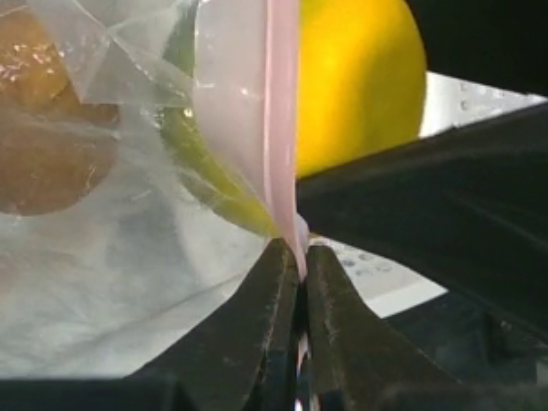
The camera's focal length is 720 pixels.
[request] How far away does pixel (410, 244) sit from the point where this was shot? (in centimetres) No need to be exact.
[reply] 16
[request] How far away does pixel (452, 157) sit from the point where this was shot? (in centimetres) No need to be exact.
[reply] 14
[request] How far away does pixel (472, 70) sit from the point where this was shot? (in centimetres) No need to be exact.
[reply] 21
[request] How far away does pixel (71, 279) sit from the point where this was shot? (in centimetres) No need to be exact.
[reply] 33
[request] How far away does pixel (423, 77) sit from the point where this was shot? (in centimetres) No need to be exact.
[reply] 18
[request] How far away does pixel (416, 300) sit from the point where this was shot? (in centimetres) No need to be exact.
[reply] 34
